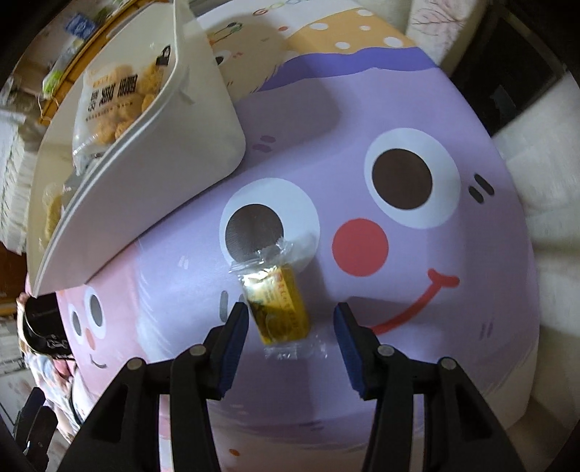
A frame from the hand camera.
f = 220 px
* **dist the point at (340, 167) to the tablecloth at (399, 326):** 103 mm
* **the small yellow snack at (279, 306) to the point at (407, 292) straight line:** 75 mm
* **Euclidean distance the point at (186, 317) to the point at (324, 242):** 117 mm
* **the tablecloth at (399, 326) observed depth:** 117 mm
* **estimated depth of the point at (407, 292):** 117 mm
* **spatial distance the point at (473, 171) to the point at (337, 383):** 170 mm
* **measured depth of the small yellow snack at (279, 306):** 114 mm
